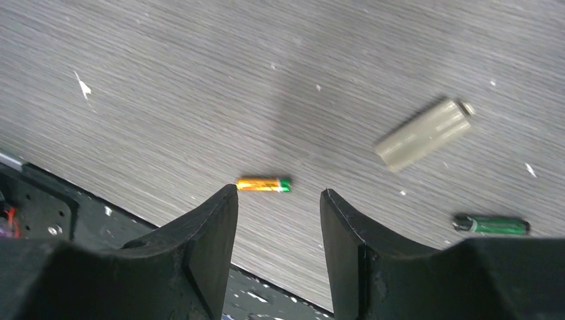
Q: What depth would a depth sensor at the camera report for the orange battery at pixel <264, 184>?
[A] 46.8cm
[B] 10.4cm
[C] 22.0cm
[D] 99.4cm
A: C
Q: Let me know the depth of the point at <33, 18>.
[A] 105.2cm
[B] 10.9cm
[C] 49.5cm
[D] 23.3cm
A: D
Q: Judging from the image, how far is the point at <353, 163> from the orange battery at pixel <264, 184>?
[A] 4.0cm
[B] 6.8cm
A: B
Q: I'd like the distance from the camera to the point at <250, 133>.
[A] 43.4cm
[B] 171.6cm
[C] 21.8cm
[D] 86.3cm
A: C
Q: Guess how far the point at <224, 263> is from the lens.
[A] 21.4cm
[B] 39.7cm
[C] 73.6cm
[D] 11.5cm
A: D
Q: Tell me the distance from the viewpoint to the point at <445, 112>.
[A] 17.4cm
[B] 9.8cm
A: A
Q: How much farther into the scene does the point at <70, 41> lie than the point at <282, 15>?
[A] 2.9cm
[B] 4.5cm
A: B
